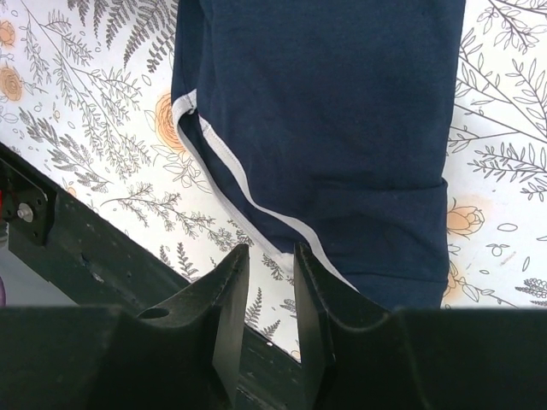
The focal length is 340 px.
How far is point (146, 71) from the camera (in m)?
0.225
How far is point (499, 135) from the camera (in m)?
0.158
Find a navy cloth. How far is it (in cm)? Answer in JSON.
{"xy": [327, 96], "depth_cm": 17.0}
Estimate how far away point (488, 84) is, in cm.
15.4
